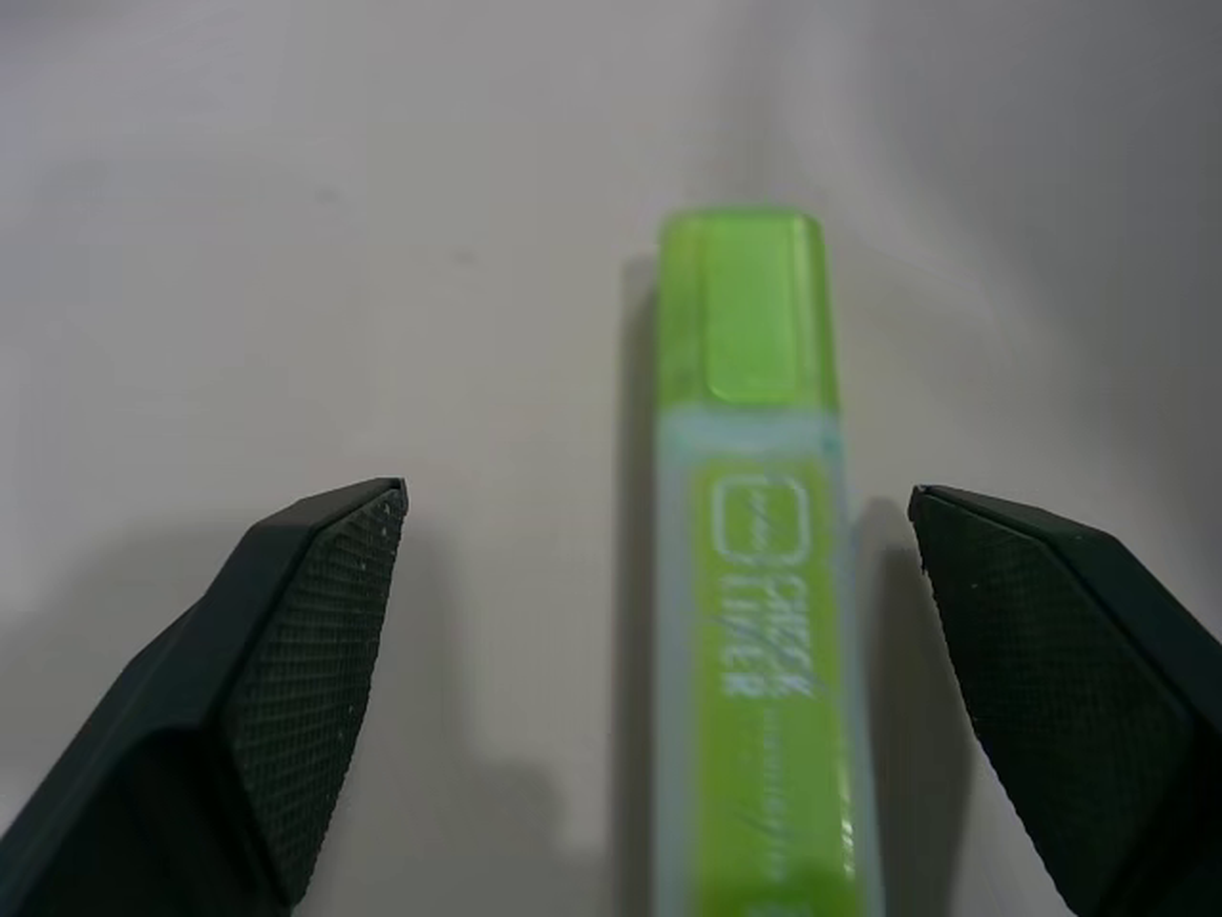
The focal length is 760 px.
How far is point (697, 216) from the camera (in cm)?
9.9
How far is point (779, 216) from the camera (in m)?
0.099
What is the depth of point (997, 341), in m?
0.113
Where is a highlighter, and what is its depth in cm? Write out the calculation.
Pixel: (751, 633)
Edges: (655, 562), (850, 562)
Apparent size = 850 - 655 = 195 px
Real size ≈ 2.1 cm
Depth = focal length · real size / apparent size = 760 · 2.1 / 195 = 8.2 cm
